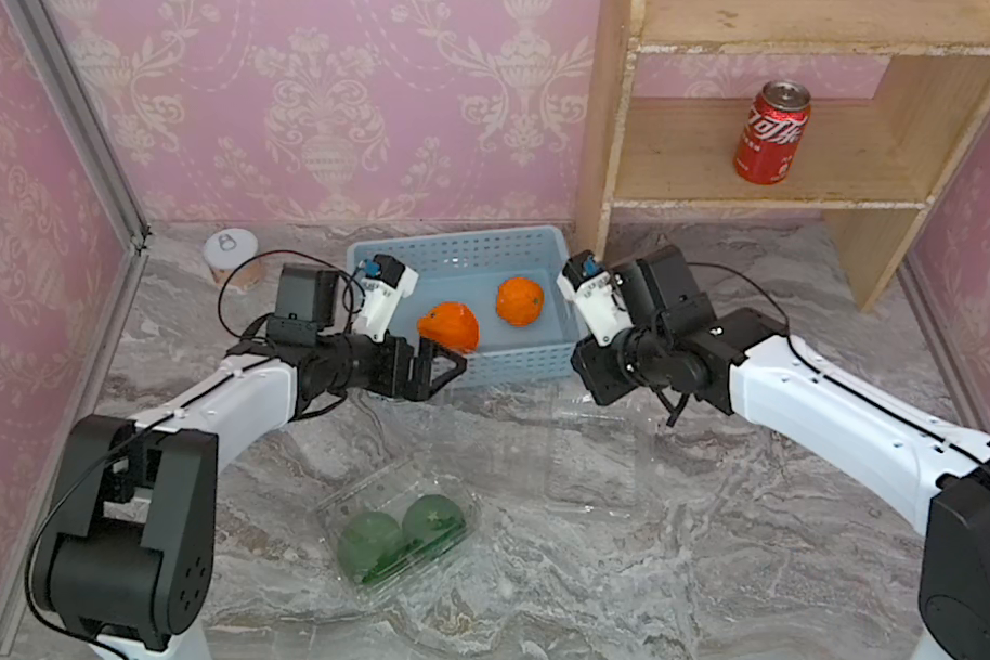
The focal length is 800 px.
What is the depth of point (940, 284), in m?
1.190
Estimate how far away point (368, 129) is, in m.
1.130
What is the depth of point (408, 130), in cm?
112.6
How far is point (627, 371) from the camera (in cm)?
77.2
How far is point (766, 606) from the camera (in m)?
0.872
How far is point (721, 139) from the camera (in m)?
1.032
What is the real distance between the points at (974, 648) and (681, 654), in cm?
39.9
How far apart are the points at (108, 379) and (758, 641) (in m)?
0.860
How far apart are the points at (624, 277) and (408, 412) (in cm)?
40.8
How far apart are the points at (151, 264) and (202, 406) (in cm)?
69.6
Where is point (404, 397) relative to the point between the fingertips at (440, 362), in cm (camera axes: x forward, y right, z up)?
-9.0, -3.3, -3.0
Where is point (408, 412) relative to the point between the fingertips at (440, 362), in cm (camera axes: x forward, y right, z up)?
8.7, -4.4, -7.0
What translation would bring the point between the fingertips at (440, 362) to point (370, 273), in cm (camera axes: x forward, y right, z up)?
-7.1, -7.1, 10.1
